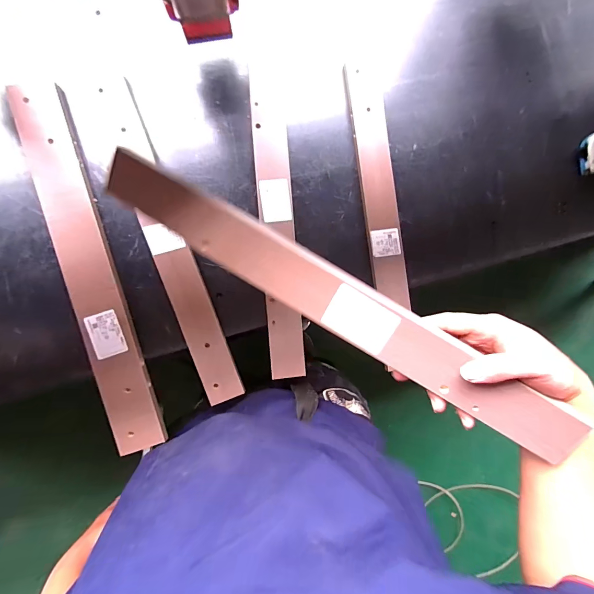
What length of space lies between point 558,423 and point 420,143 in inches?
18.05

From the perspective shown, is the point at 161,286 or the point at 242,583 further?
the point at 161,286

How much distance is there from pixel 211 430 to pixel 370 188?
15.75 inches

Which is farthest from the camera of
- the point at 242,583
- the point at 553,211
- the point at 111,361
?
the point at 553,211

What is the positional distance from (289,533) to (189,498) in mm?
88

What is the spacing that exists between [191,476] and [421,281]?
415mm

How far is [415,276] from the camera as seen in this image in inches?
20.92

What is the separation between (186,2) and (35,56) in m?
0.30

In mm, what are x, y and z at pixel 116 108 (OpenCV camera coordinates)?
(-245, -259, 517)

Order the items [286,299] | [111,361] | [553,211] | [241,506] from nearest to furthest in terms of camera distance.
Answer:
[241,506] → [286,299] → [111,361] → [553,211]

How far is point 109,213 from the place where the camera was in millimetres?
527

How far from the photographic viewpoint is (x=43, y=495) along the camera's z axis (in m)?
1.31

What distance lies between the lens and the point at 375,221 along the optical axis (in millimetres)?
526

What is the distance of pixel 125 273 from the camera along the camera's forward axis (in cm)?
51.9

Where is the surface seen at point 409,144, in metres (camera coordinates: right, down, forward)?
(0.186, -0.245, 0.552)

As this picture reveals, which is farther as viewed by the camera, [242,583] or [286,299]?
[286,299]

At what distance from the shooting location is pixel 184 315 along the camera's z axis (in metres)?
0.50

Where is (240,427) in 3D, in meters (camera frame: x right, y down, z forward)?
(-0.057, 0.137, 0.362)

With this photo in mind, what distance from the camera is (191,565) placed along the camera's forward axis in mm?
215

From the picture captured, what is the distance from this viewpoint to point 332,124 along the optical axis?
54.0 centimetres

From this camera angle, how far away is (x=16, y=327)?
1.707 ft

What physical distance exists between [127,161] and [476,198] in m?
0.51

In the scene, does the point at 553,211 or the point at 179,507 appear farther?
the point at 553,211
